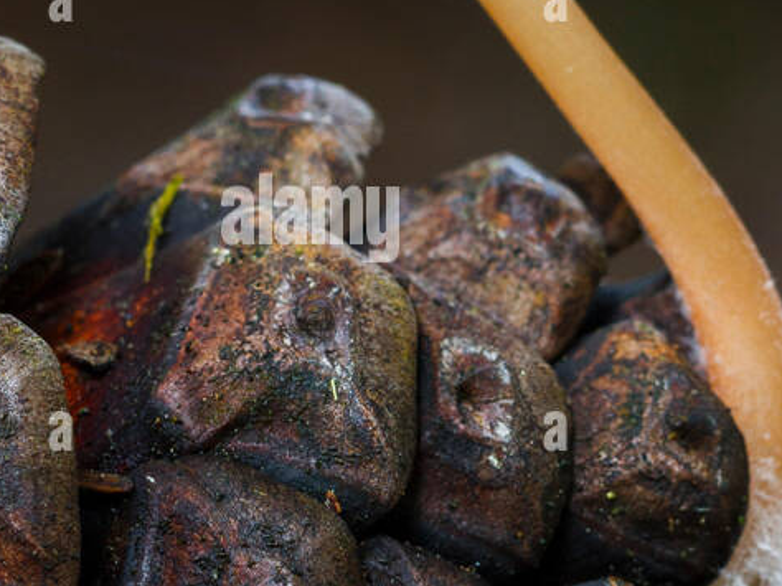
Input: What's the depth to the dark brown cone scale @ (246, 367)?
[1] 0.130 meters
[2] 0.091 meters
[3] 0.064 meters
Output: 2
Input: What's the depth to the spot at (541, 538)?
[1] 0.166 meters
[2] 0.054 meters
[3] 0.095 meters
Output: 3
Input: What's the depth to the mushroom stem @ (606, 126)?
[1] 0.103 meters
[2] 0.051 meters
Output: 1
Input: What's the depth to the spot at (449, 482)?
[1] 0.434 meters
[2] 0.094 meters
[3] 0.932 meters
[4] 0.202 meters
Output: 2
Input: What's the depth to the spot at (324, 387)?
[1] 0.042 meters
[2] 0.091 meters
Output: 2
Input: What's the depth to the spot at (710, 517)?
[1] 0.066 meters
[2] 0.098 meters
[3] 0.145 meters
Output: 2
